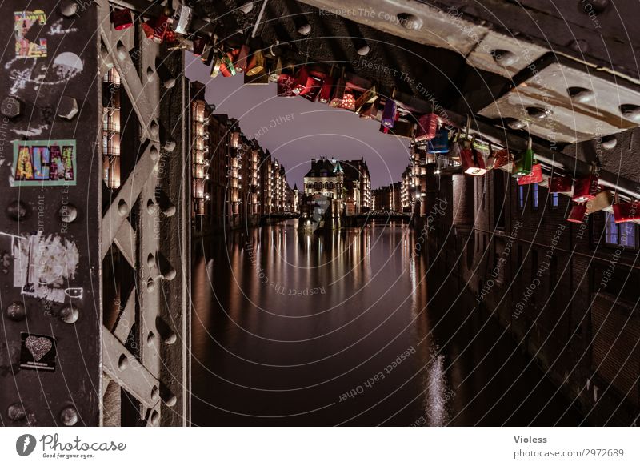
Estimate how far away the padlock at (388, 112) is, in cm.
206.4
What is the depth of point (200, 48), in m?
1.835
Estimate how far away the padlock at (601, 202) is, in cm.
269.9
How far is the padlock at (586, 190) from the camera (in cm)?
251.2
